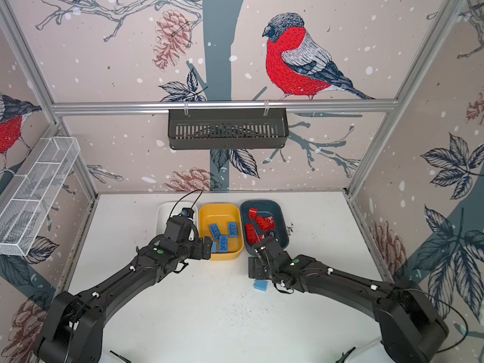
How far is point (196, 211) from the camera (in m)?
1.08
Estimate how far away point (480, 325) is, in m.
0.67
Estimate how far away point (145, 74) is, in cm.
89.2
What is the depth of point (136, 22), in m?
0.79
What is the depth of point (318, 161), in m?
1.16
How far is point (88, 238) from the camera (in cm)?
108.8
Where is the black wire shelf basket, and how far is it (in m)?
(207, 129), 1.081 m
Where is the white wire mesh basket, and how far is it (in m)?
(12, 233), 0.707 m
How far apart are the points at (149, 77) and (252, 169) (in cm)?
55.7
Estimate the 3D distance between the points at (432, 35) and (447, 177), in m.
0.41
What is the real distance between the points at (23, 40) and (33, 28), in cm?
4.7
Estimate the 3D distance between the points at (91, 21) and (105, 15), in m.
0.04
